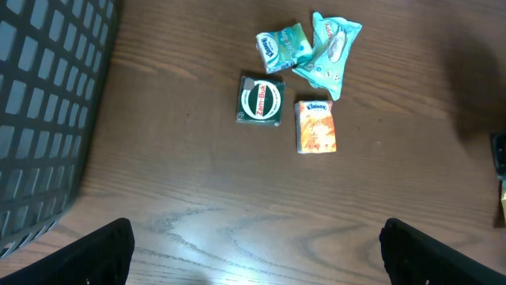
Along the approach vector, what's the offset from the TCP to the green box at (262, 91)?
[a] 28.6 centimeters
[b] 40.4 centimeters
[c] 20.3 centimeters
a
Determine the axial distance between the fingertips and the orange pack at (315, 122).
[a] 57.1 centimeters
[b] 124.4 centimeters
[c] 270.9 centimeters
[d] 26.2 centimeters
d
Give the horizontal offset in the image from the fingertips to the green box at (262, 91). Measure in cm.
1.1 centimeters to the right
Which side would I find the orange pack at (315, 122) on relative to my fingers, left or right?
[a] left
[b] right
b
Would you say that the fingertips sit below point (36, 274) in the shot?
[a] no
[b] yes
a
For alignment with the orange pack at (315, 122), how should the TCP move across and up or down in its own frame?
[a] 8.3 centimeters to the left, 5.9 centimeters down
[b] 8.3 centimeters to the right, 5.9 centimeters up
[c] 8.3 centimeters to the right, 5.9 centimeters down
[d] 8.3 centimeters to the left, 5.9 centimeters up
c
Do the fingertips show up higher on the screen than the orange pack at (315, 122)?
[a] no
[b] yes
a
